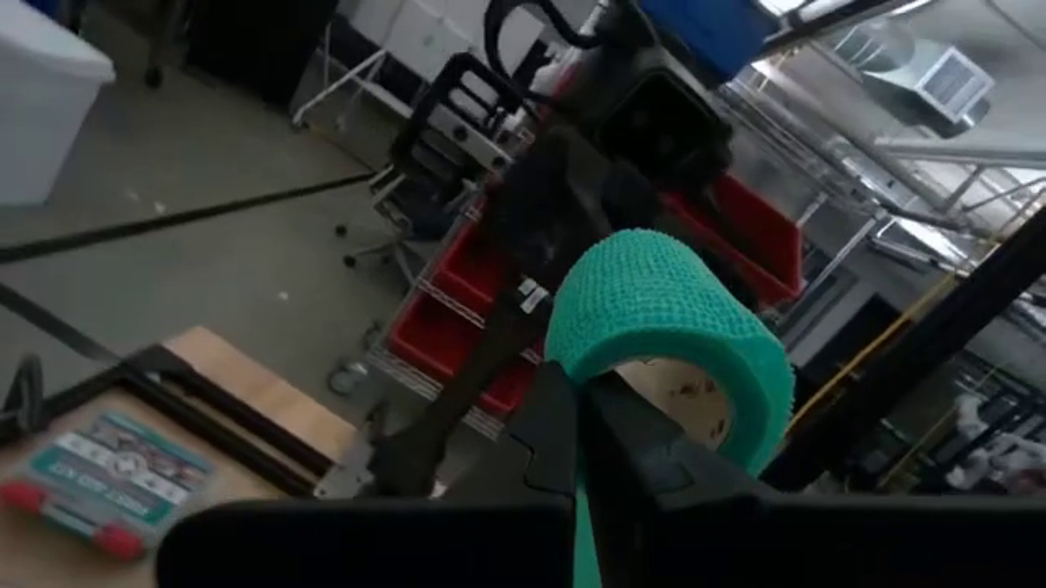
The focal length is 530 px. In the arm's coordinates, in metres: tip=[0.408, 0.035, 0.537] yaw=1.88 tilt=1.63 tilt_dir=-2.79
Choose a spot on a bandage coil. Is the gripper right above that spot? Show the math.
Bandage coil: pixel (670, 327)
Going straight down, the gripper lands at: (575, 390)
Gap right in the image: about 0.005 m
Gap up in the image: about -0.005 m (measured parallel to the ground, though from here the point appears above the landing spot)
Image right, in the arm's axes = (cos(yaw), sin(yaw)) = (cos(1.88), sin(1.88)) = (-0.304, 0.953)
Image up, in the arm's axes = (-sin(yaw), cos(yaw)) = (-0.953, -0.304)
Move = gap right * image right + gap up * image up = 0.005 * (-0.304, 0.953) + (-0.005) * (-0.953, -0.304) = (0.003, 0.006) m
Target = tip + move = (0.408, 0.035) + (0.003, 0.006) = (0.411, 0.041) m
Distance to move = sqrt(0.003^2 + 0.006^2) = 0.007 m
Lined up (within 0.02 m)? 0.007 < 0.02, so yes
